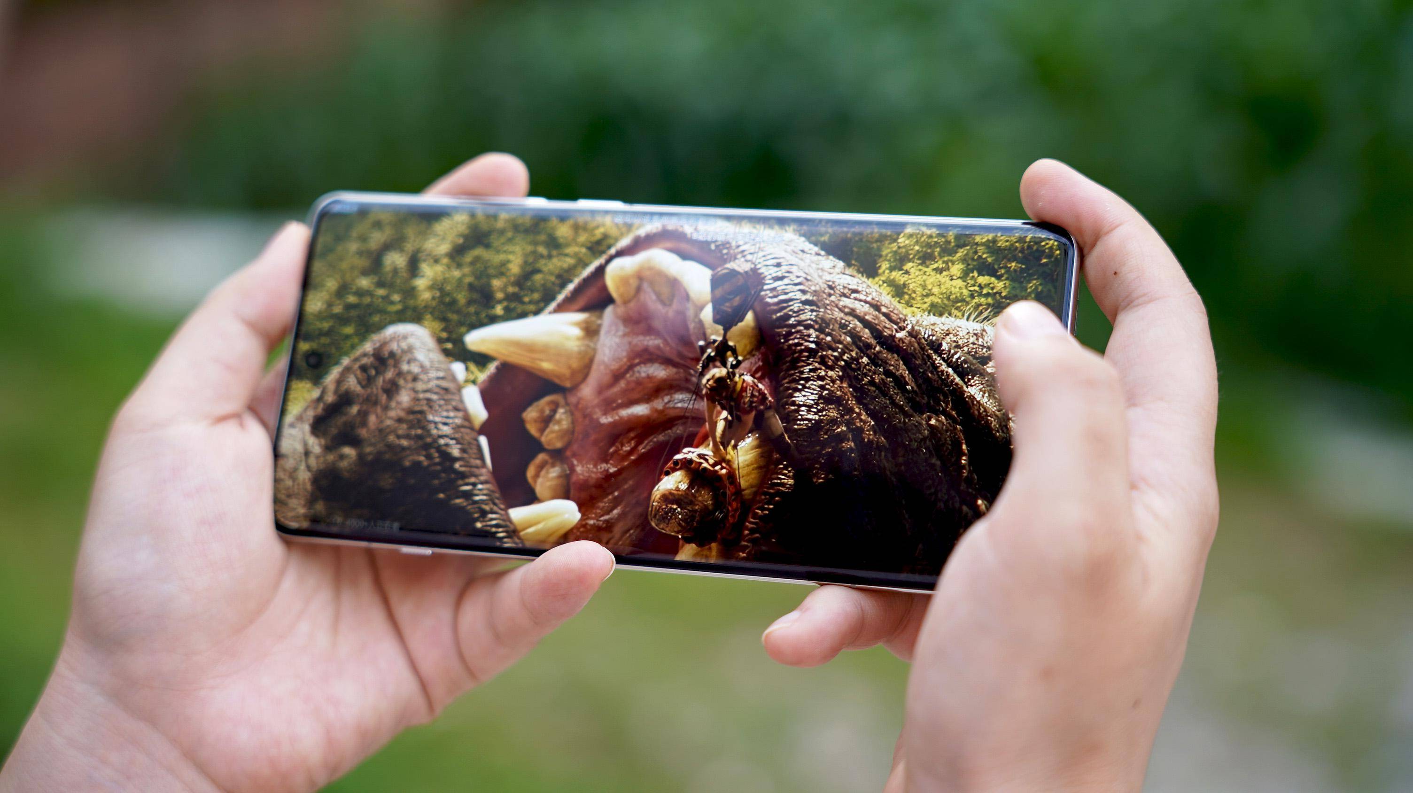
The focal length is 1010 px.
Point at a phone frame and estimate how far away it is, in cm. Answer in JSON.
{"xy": [656, 213], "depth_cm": 21.3}
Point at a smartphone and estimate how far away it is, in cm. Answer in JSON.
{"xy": [653, 384], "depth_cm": 20.1}
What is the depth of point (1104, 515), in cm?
14.5
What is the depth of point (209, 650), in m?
0.201
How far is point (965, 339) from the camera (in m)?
0.191
